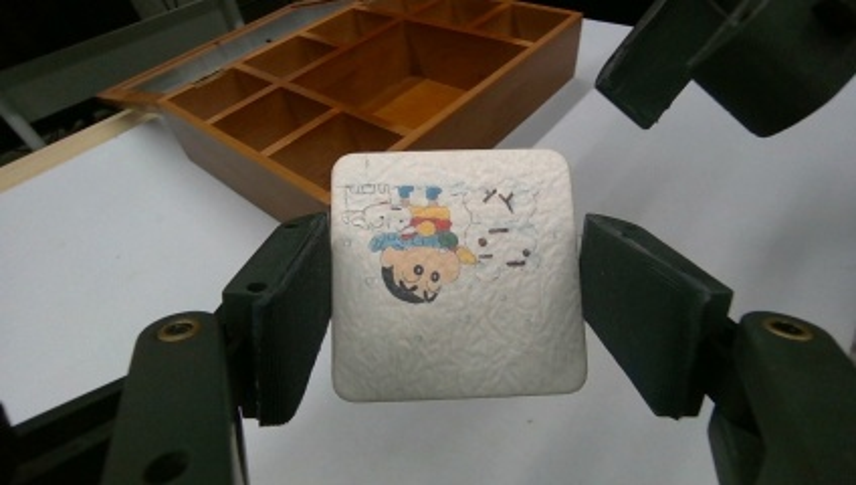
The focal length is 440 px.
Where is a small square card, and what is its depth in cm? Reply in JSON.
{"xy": [459, 316], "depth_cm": 9.2}
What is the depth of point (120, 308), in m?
0.24
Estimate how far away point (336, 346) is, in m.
0.09
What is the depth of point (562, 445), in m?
0.17
